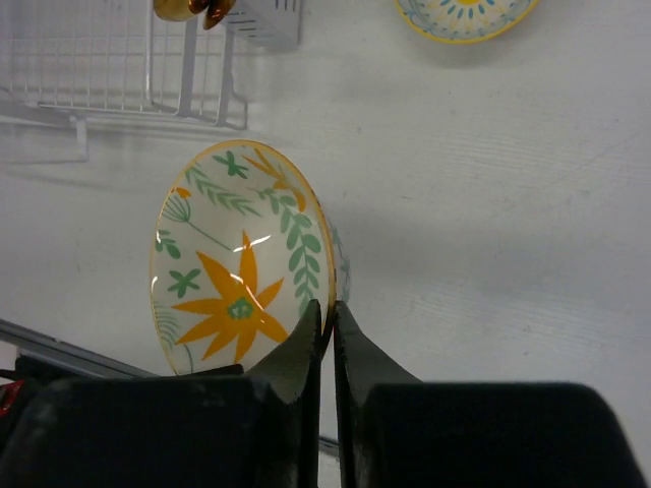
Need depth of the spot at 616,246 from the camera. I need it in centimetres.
roughly 33 cm
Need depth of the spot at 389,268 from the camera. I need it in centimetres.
roughly 40 cm
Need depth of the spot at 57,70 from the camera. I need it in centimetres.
roughly 53 cm
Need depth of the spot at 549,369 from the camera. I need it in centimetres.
roughly 36 cm
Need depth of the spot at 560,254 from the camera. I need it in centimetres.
roughly 35 cm
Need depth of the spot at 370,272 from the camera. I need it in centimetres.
roughly 41 cm
